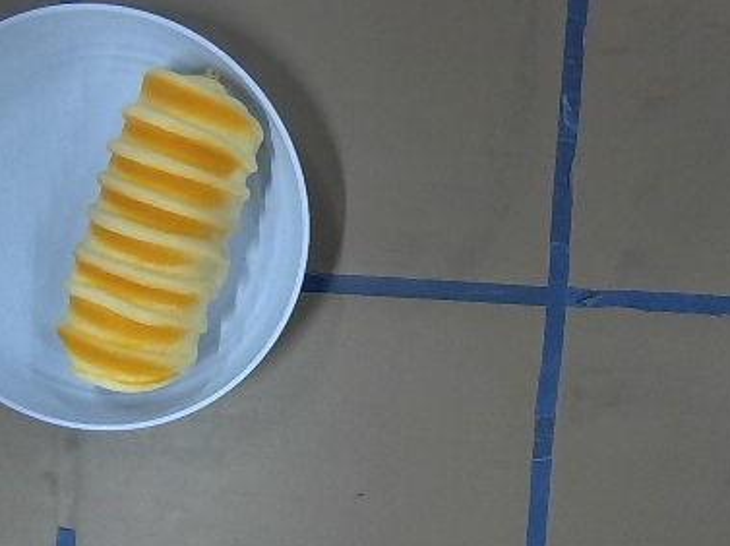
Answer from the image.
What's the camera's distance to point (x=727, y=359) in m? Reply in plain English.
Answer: It's about 0.441 m away.
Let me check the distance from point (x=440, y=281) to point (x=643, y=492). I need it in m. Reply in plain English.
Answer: Around 0.152 m, point to point.
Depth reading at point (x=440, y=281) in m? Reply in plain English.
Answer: I'd say 0.452 m.
